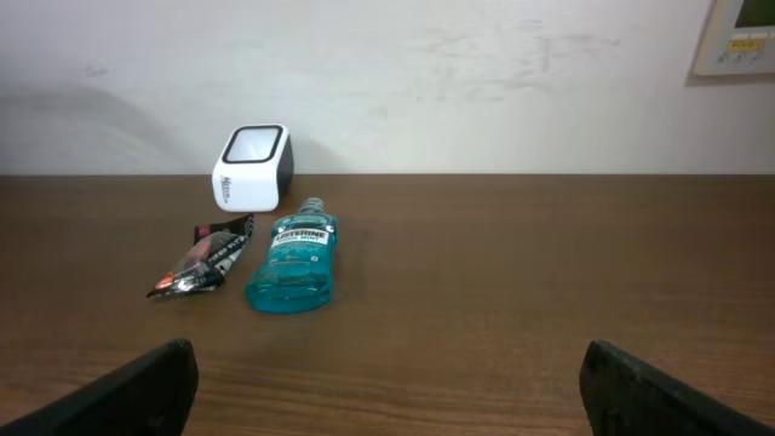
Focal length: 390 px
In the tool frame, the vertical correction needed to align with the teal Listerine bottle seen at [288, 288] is 133 millimetres down.
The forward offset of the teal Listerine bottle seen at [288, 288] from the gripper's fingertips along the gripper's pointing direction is 220 millimetres.
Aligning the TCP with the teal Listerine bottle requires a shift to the left.
